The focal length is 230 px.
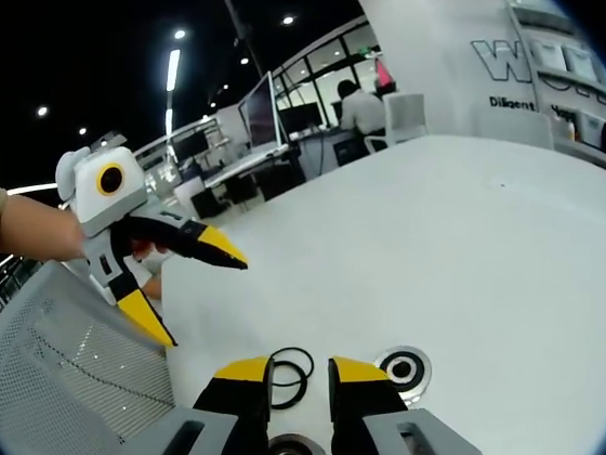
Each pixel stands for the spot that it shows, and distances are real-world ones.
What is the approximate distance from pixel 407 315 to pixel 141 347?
304 millimetres

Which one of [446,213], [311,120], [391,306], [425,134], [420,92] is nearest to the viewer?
[391,306]

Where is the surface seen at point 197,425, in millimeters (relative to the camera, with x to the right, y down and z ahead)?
(-33, 60, 45)

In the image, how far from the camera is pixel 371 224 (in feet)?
1.09

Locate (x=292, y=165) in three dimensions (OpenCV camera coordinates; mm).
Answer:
(-36, -219, 785)

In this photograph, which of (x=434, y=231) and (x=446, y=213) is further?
(x=446, y=213)

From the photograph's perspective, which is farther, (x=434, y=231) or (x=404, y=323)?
(x=434, y=231)

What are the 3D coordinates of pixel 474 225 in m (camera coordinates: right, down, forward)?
(0.233, -0.007, 0.249)

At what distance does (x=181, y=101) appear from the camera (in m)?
3.32

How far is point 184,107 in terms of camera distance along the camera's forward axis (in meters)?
3.60

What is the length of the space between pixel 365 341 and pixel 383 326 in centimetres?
2.1

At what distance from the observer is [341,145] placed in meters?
1.96

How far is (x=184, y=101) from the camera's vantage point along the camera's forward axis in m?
3.38

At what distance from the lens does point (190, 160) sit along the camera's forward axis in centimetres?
306.2

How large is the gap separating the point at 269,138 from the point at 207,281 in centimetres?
49.9

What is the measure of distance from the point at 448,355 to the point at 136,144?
5342 millimetres

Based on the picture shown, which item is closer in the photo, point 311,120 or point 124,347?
point 124,347

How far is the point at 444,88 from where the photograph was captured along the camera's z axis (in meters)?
1.63

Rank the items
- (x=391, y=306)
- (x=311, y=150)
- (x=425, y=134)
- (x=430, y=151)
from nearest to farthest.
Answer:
(x=391, y=306)
(x=430, y=151)
(x=425, y=134)
(x=311, y=150)

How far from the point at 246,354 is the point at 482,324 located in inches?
8.38

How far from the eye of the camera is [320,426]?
11.1 cm

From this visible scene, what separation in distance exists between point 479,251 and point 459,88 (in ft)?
7.55

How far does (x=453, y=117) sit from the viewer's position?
5.679ft
